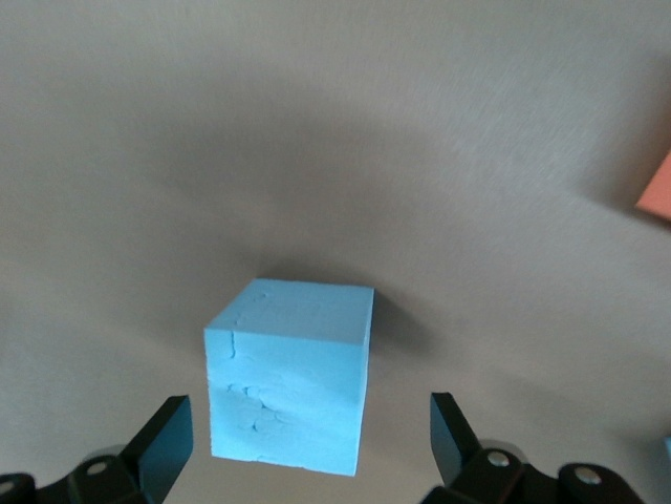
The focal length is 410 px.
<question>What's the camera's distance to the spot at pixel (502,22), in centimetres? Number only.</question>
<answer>16</answer>
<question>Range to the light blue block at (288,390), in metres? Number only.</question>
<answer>0.16</answer>
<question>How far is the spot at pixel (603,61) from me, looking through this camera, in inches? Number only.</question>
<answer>6</answer>
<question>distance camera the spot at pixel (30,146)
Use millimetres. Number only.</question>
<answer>203</answer>
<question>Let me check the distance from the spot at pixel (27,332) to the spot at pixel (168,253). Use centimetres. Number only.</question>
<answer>11</answer>
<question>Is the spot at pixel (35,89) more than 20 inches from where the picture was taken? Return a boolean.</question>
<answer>False</answer>
